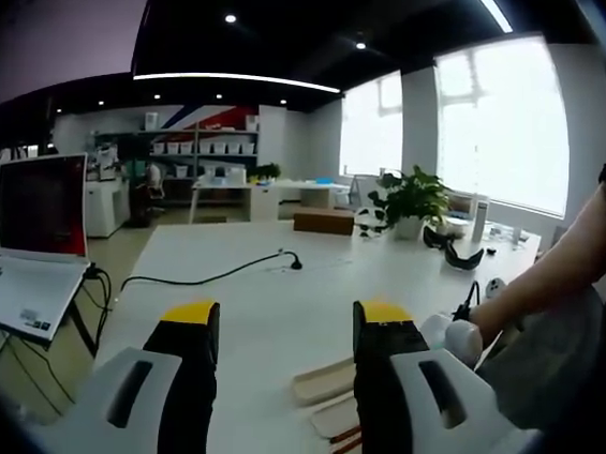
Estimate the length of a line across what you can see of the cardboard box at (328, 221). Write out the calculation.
Real size ≈ 30.9 cm
Edges: (294, 219), (353, 223)
Apparent size = √((353 − 294)² + (223 − 219)²) = 59 px
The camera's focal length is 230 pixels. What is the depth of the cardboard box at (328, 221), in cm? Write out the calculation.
Distance = focal length × real size ÷ apparent size = 230 × 30.9 ÷ 59 = 120.5 cm
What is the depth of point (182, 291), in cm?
51.8
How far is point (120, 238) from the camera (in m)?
2.999
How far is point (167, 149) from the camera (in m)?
5.718
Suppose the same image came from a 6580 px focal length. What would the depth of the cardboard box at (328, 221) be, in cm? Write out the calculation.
Distance = focal length × real size ÷ apparent size = 6580 × 30.9 ÷ 59 = 3446.1 cm
